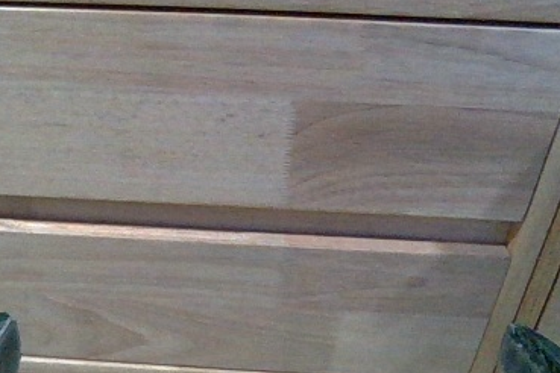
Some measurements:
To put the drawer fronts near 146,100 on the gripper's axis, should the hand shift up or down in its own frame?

Down.

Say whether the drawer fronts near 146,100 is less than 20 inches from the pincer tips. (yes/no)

Yes.

